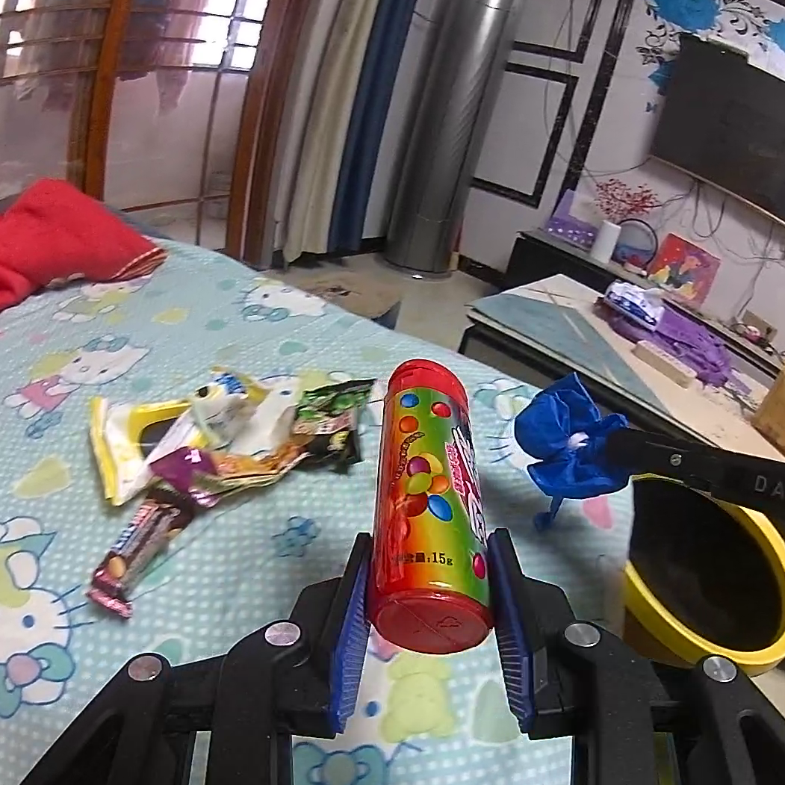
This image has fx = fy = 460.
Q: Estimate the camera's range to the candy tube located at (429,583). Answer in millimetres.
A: 95 mm from the camera.
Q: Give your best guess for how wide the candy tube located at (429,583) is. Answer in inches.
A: About 1.1 in, judging by the image.
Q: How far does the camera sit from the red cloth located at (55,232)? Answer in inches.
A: 12.8 in or so.
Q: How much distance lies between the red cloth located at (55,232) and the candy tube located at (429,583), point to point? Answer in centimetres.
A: About 51.5 cm.
